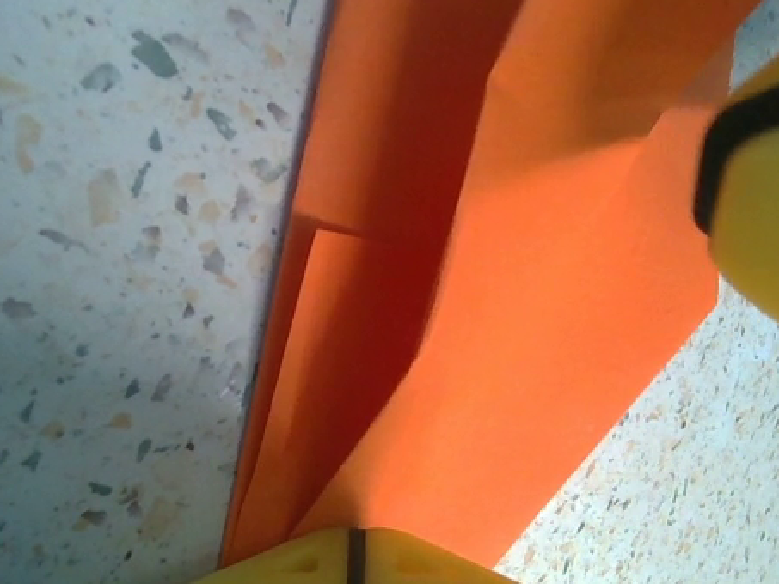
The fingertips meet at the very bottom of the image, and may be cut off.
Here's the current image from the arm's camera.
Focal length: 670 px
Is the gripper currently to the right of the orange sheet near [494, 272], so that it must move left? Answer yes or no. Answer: No
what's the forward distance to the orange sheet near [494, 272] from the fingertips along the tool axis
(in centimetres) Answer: 1.9cm
